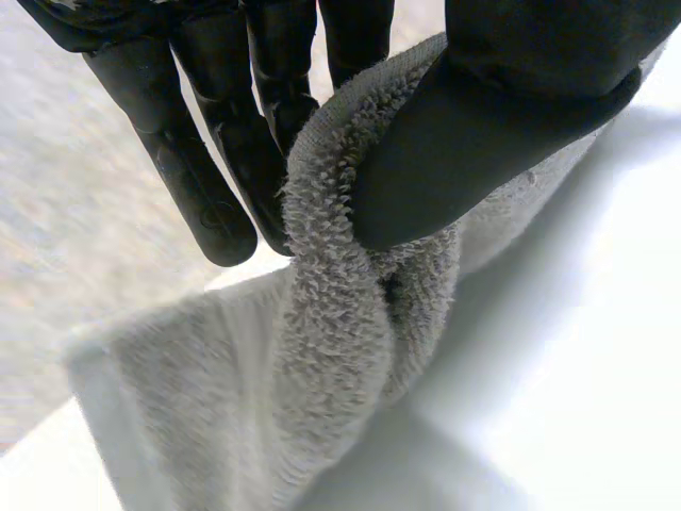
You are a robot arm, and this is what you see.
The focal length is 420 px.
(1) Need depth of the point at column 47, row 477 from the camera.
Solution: Somewhere near 429 millimetres.
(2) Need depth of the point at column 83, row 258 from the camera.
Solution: Somewhere near 555 millimetres.
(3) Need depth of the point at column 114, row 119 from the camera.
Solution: Somewhere near 555 millimetres.
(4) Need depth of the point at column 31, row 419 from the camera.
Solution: Somewhere near 544 millimetres.
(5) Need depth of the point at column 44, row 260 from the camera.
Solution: Somewhere near 533 millimetres.
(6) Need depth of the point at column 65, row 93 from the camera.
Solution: Somewhere near 525 millimetres.
